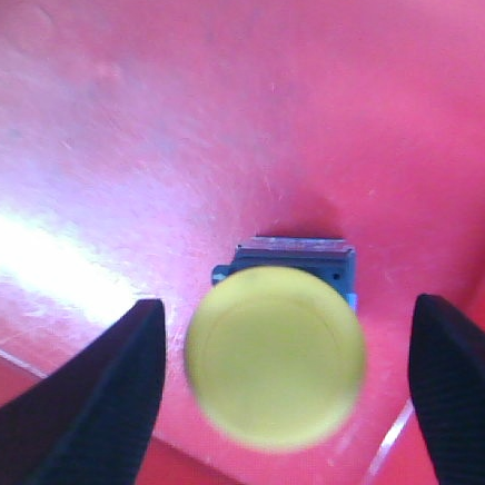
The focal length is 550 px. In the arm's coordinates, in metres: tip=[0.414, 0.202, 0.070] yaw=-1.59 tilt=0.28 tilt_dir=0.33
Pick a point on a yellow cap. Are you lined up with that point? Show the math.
Yellow cap: at (275, 348)
Where the gripper would land: (289, 337)
Offset right in the image ≈ -0.002 m
Offset up in the image ≈ 0.000 m
Image right, in the arm's axes = (cos(yaw), sin(yaw)) = (cos(-1.59), sin(-1.59)) = (-0.019, -1.000)
Image up, in the arm's axes = (-sin(yaw), cos(yaw)) = (1.000, -0.019)
Move = offset right × image right + offset up × image up = -0.002 × (-0.019, -1.000) + 0.000 × (1.000, -0.019) = (0.000, 0.002) m
New position = tip + move = (0.414, 0.202) + (0.000, 0.002) = (0.414, 0.204) m
Length of the move = √(0.000² + 0.002²) = 0.002 m
Lined up (within 0.02 m)? 0.002 < 0.02, so yes
